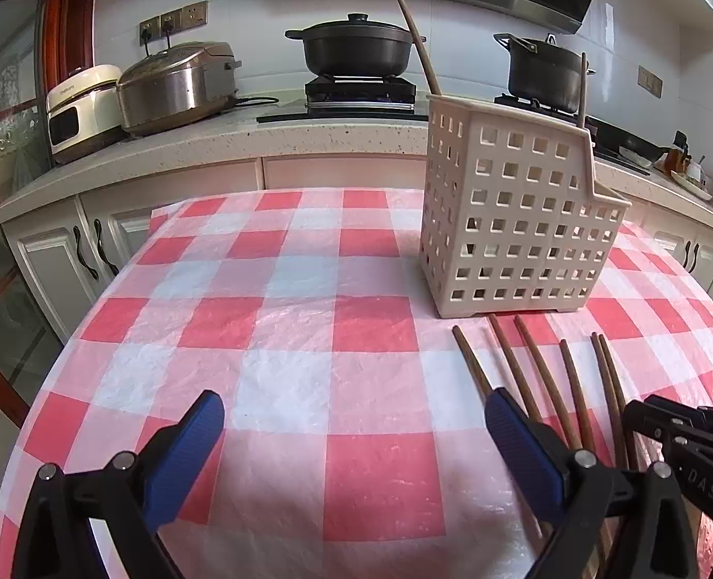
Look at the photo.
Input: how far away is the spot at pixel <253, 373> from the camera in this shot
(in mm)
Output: about 186 mm
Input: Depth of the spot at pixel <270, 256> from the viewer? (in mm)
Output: about 295 mm
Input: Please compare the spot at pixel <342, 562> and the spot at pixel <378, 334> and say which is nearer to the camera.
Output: the spot at pixel <342, 562>
